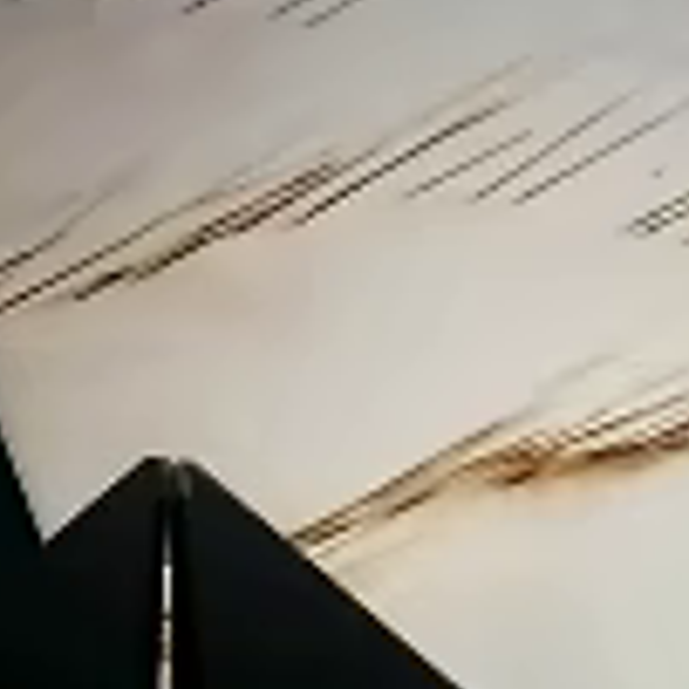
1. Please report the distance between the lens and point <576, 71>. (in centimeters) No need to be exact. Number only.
42
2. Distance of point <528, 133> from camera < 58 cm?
yes
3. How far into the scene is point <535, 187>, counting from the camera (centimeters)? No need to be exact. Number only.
41
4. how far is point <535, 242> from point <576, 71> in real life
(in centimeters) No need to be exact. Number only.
5
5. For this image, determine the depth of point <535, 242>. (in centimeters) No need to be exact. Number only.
41
